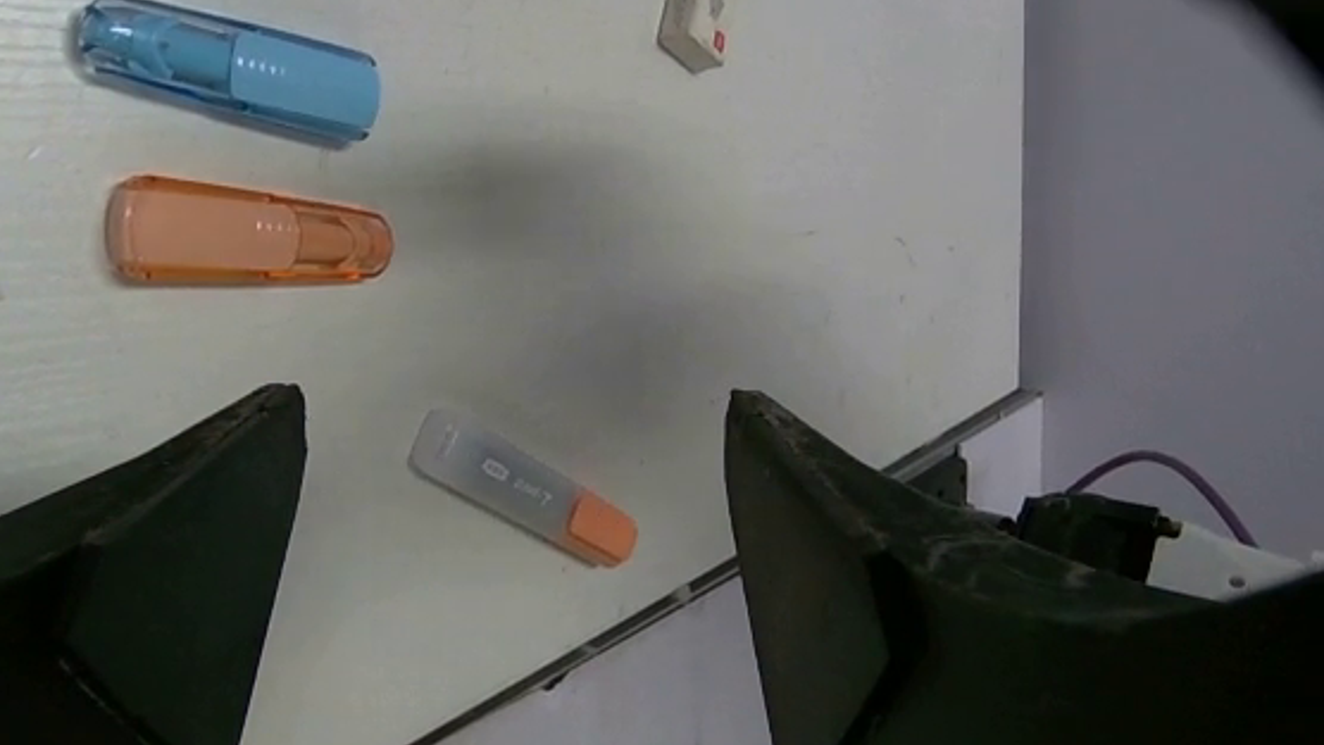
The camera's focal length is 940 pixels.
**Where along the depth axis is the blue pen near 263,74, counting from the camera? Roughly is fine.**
It's roughly 10 inches from the lens.

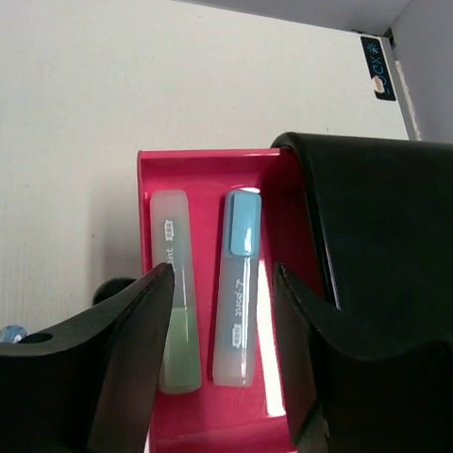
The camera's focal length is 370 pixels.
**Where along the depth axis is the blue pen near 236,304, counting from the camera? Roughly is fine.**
It's roughly 8 inches from the lens.

